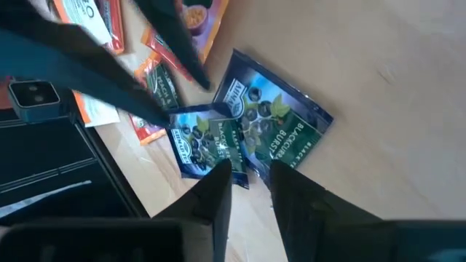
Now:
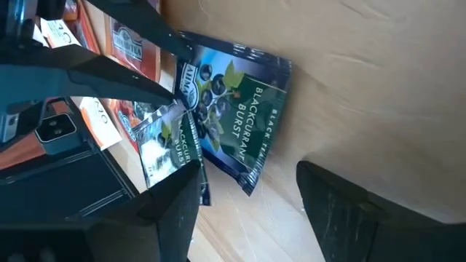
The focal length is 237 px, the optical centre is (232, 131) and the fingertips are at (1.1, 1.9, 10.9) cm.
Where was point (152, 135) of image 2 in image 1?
[186, 125]
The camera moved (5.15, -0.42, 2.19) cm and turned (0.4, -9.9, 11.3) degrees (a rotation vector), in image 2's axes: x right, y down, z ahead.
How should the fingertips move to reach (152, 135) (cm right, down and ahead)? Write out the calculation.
Match in image 1: (186, 125)
Lens distortion: small
With the camera's turn undone = (186, 125) rotated by (-0.4, 9.9, -11.3) degrees = (227, 132)
Parallax in x = 227 - 152 = 75 px
Pixels from centre = 227 - 232 = -5 px
Depth = (focal length × move right - pixels from centre × move ahead) / parallax = (237 × 5.15 - (-5) × 2.19) / 75 = (1220.55 - (-10.95)) / 75 = 1231.5 / 75 = 16.4 cm
Right of the camera = (x - centre x) × depth / focal length = (152 - 232) × 16.4 / 237 = -5.5 cm
Down from the camera = (y - centre y) × depth / focal length = (135 - 131) × 16.4 / 237 = 0.3 cm
Offset = (right, down, depth) - fingertips = (-5.5, 0.3, 16.4) - (1.1, 1.9, 10.9) = (-6.6, -1.6, 5.5) cm
Is that point where the fingertips would close? no
